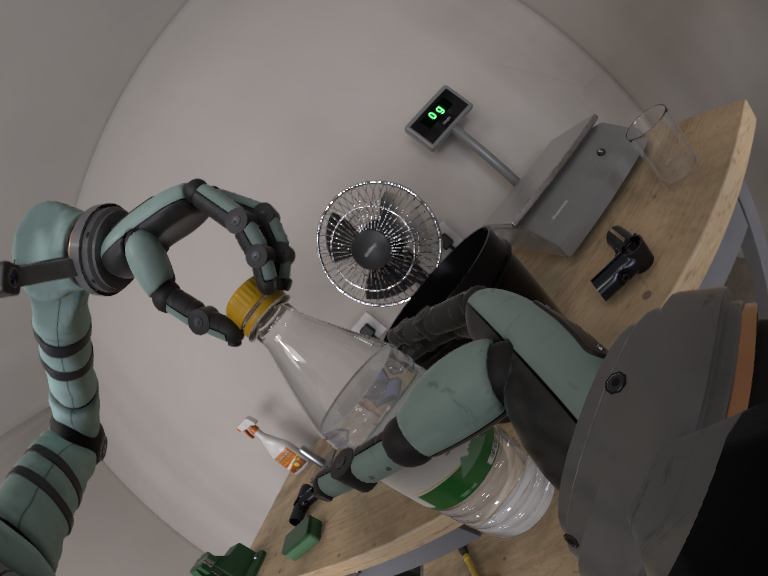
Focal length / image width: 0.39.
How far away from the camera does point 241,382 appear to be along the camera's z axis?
3.330 ft

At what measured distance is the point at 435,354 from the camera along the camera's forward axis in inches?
10.45

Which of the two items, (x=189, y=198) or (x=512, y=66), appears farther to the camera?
(x=512, y=66)

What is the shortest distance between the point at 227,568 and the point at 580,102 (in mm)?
1679

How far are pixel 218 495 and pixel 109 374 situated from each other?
0.94 meters

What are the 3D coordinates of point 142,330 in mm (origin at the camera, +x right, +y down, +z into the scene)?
(-1106, 195, 1041)

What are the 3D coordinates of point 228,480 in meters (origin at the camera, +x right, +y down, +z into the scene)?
(-0.800, 0.991, 1.164)

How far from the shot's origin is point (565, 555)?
0.47 metres

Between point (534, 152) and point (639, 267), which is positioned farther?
point (534, 152)

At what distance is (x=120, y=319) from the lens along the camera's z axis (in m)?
1.05

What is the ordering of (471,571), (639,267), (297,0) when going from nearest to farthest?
1. (639,267)
2. (471,571)
3. (297,0)

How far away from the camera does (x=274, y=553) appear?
1.560 ft

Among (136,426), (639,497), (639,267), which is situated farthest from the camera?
(136,426)

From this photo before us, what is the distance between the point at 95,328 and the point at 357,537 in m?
1.76

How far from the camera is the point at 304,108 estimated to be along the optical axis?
31.63 inches

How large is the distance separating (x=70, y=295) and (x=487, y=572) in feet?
3.92

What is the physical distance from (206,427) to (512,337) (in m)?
1.47

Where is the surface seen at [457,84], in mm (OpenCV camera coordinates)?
(224, -621, 743)

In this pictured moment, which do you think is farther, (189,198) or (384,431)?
(189,198)

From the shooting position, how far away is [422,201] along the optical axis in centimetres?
55.5

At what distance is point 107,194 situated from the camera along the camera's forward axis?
94.0 centimetres

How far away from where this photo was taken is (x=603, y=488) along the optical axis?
0.03m

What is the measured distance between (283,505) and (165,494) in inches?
61.73
